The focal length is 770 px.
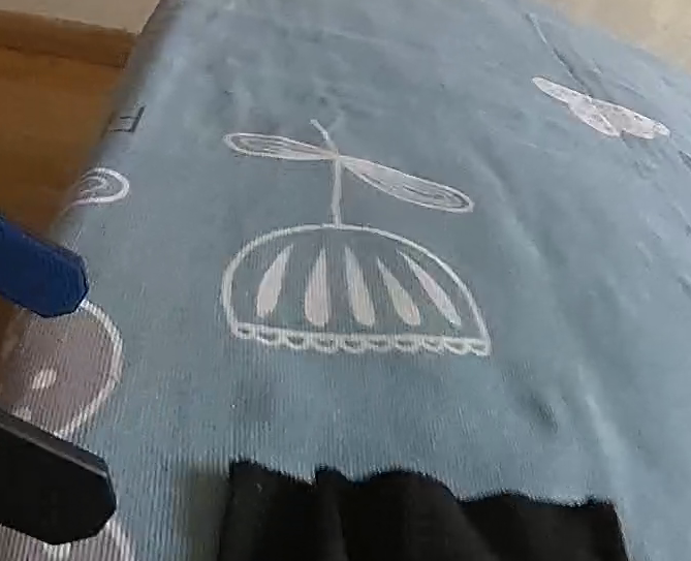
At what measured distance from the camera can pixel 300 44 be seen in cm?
48.4

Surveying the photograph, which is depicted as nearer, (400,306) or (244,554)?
(244,554)

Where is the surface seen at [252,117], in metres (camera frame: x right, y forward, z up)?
(-0.047, 0.386, 0.084)

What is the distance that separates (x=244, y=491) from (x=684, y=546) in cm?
15.6

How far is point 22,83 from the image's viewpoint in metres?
1.280

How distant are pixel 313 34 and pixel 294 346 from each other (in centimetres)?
31.1

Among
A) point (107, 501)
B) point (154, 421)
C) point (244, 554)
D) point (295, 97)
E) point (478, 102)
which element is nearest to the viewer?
point (107, 501)

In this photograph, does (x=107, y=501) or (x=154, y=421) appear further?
(x=154, y=421)

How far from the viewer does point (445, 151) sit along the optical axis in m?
0.421

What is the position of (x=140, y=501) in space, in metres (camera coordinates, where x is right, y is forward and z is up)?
(-0.055, 0.193, -0.057)

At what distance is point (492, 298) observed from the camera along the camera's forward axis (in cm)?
31.9

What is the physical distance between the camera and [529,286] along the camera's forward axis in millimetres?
337

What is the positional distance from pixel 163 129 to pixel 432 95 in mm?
196

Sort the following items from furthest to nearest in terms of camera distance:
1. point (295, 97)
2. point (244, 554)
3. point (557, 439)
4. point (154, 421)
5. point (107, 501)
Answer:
point (295, 97), point (557, 439), point (154, 421), point (244, 554), point (107, 501)

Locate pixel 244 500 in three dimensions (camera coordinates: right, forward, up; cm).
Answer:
(-2.8, 20.0, -5.9)

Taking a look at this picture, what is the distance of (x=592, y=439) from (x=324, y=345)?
10.4 centimetres

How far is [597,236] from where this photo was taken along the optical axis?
1.321 ft

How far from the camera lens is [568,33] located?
758 mm

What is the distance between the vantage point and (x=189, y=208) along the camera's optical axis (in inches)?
12.10

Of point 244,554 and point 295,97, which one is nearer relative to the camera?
point 244,554

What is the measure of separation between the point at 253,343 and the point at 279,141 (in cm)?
14.9

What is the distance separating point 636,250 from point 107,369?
11.66 inches

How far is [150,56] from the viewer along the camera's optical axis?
1.339ft
